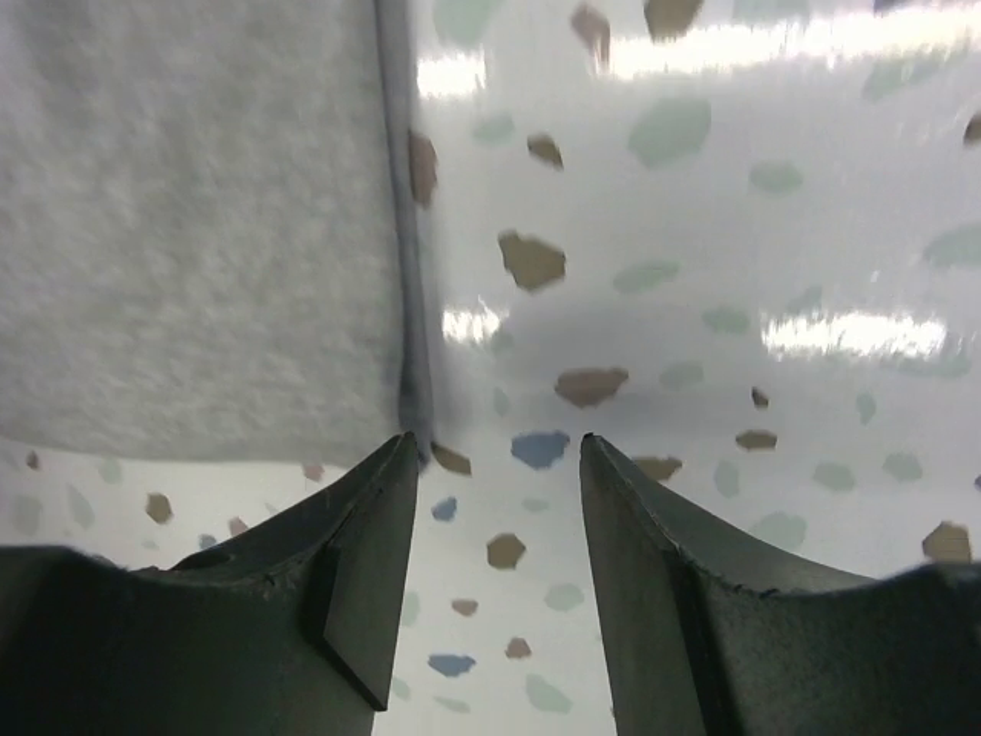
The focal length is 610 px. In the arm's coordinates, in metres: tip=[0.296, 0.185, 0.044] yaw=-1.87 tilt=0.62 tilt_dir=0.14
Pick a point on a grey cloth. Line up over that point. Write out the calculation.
Grey cloth: pixel (203, 279)
Going straight down, the gripper lands at: (530, 404)
Error right in the picture ≈ -0.109 m
Error up in the picture ≈ 0.033 m
Picture right, in the arm's axes = (cos(yaw), sin(yaw)) = (cos(-1.87), sin(-1.87)) = (-0.295, -0.956)
Picture up, in the arm's axes = (-sin(yaw), cos(yaw)) = (0.956, -0.295)
Move = error right * picture right + error up * picture up = -0.109 * (-0.295, -0.956) + 0.033 * (0.956, -0.295) = (0.064, 0.094) m
Target = tip + move = (0.296, 0.185) + (0.064, 0.094) = (0.360, 0.279) m
Distance to move = sqrt(0.064^2 + 0.094^2) = 0.114 m
Lined up before moving (within 0.02 m)? 0.114 >= 0.02, so no
